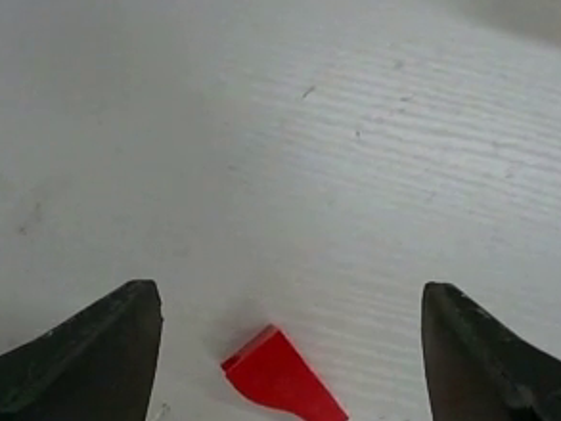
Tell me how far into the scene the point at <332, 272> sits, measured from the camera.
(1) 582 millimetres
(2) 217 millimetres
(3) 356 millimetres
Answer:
2
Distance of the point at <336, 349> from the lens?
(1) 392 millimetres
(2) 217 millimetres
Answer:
2
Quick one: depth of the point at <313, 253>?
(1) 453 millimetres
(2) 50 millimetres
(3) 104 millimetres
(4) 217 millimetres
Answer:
4
